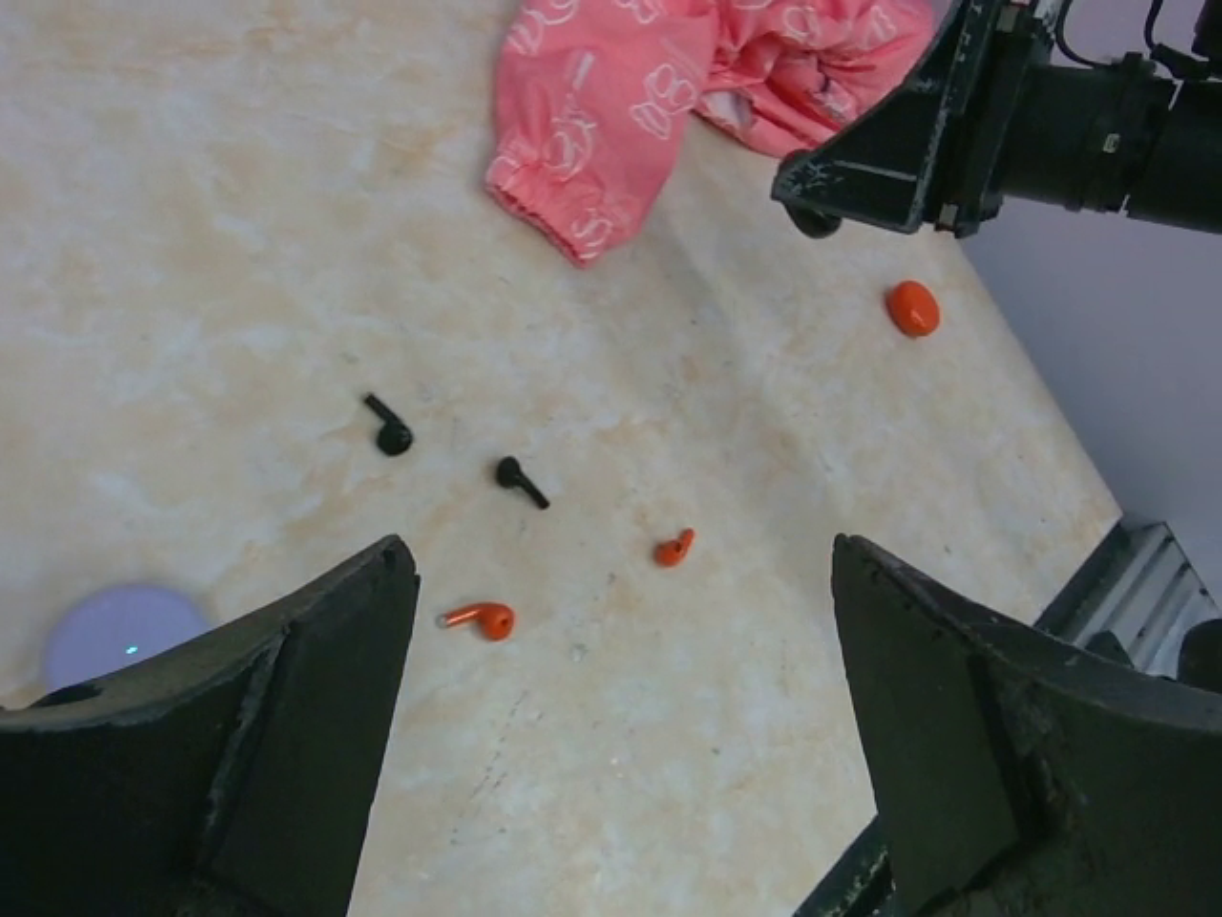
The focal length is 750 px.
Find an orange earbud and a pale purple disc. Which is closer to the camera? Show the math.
Orange earbud: pixel (493, 616), depth ≈ 33.1 cm
Pale purple disc: pixel (121, 625), depth ≈ 24.9 cm
Depths: 24.9 < 33.1
Closer to the camera: pale purple disc
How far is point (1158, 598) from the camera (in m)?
0.670
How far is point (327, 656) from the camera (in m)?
0.104
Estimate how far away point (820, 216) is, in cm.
39.0
